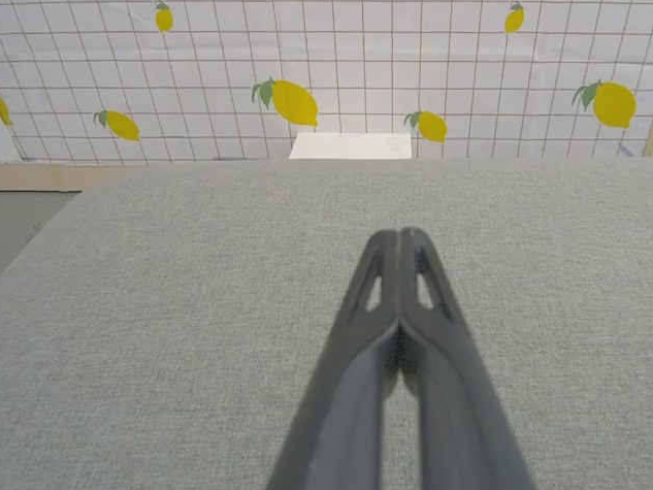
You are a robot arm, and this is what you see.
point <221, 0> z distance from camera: 82.9 cm.
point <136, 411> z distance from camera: 26.1 cm.
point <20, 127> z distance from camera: 103.5 cm.
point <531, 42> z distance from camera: 80.8 cm.
